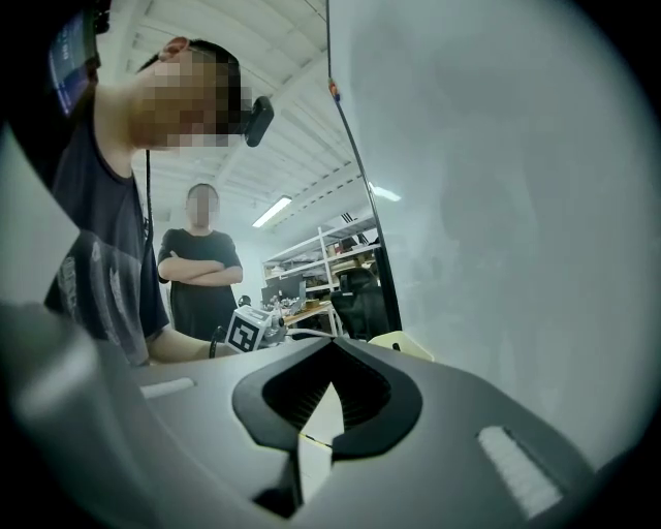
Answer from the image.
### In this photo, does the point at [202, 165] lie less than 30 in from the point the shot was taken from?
nope

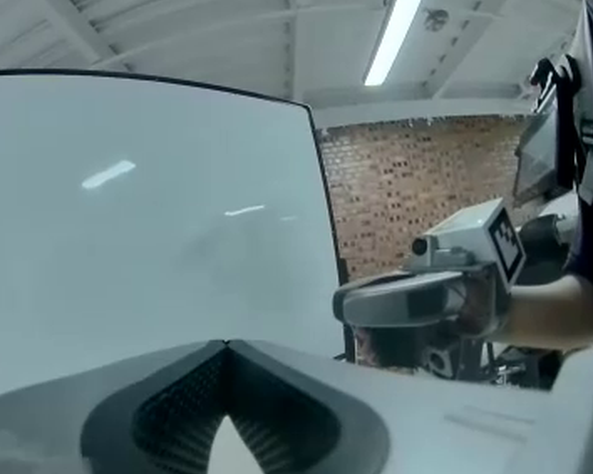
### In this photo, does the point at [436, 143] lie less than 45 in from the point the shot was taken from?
nope

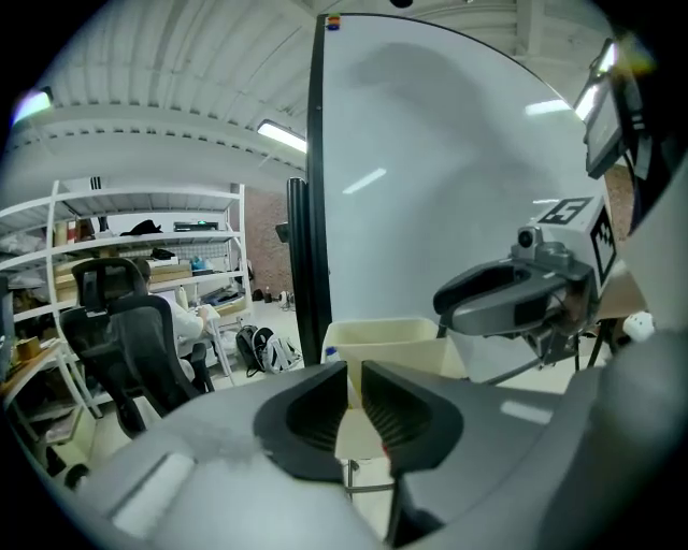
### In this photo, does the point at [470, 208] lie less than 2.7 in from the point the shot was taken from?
nope

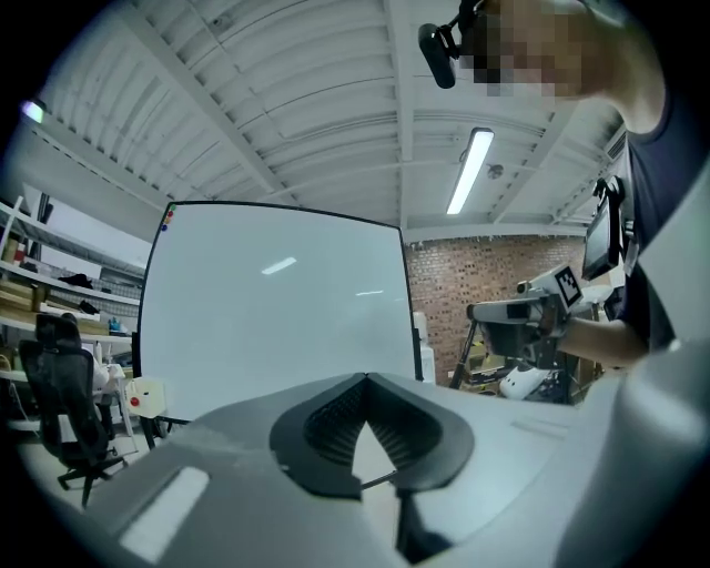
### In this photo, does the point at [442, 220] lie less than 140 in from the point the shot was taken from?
yep

